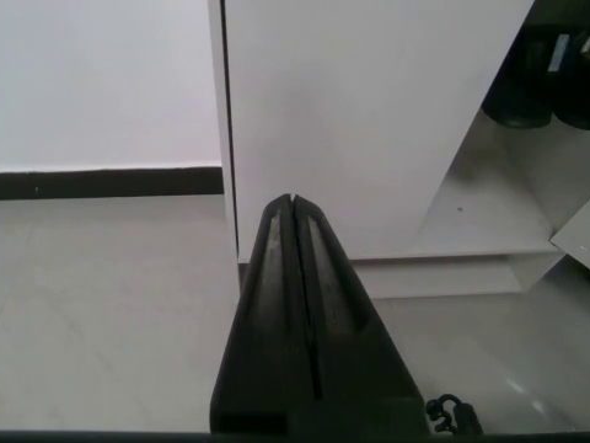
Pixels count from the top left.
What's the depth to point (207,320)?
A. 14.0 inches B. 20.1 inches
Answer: B
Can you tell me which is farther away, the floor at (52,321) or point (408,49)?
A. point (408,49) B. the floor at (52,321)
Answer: B
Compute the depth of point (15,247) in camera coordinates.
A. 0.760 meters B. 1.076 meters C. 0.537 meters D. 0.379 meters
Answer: C
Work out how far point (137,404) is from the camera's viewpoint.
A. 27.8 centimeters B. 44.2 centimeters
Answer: B
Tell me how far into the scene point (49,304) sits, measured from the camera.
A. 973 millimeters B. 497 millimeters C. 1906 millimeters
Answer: B
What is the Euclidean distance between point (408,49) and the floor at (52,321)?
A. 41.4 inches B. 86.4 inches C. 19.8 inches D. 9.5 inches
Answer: C
